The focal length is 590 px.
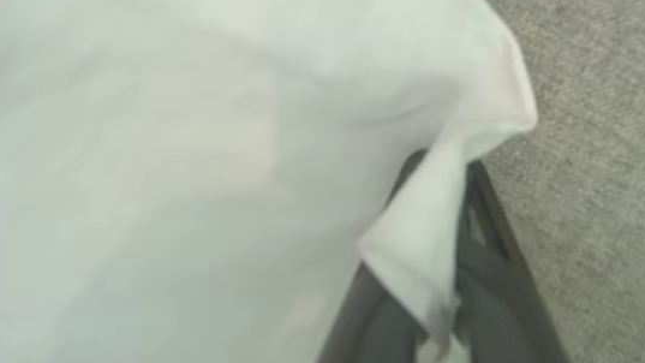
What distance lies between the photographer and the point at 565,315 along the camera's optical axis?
0.322ft

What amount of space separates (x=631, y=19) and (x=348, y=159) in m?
0.052

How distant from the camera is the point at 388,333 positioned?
0.071 m

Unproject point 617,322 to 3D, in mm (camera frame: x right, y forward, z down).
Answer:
(50, 97, 24)

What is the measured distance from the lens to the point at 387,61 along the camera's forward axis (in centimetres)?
9.0

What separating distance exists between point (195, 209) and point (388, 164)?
0.032 meters

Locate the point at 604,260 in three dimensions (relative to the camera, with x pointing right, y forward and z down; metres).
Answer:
(0.047, 0.095, 0.014)

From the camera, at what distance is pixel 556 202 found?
9.5 centimetres

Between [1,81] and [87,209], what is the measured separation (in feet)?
0.080

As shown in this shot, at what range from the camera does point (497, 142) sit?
0.293 feet

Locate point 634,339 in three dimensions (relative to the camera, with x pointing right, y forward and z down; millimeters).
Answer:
(53, 97, 27)

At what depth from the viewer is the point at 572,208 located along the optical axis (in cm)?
9.5

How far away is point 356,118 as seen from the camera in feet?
0.310

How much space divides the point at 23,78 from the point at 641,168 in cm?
10.1

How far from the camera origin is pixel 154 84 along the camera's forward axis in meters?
0.099

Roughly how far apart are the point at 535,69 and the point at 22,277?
90mm

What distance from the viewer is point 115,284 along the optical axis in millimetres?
106
